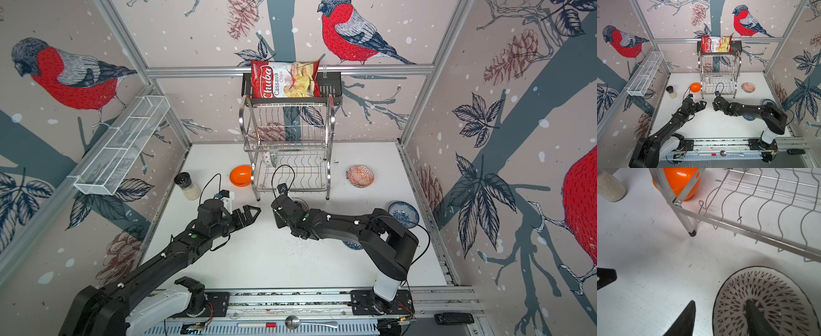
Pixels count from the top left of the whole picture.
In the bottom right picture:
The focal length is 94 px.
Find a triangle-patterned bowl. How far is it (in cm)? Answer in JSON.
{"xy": [776, 291], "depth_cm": 14.1}
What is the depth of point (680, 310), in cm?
16.8
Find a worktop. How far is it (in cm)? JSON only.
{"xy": [645, 254], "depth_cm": 21.4}
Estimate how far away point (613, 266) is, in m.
0.212
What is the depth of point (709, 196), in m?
0.251
